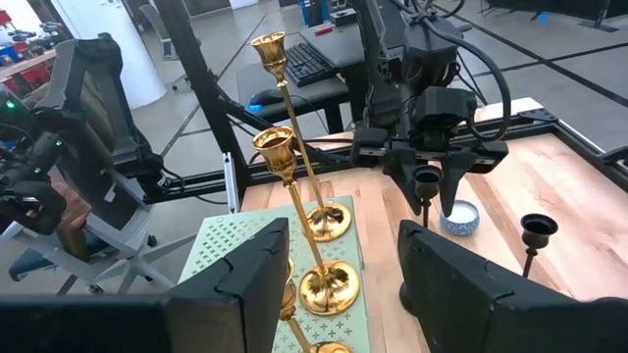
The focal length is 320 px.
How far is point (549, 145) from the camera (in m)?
0.68
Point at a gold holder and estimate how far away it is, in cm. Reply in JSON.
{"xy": [330, 216], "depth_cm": 41.3}
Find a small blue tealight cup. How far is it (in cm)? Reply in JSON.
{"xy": [461, 224], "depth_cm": 52.1}
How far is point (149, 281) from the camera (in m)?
1.72
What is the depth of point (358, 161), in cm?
42.3
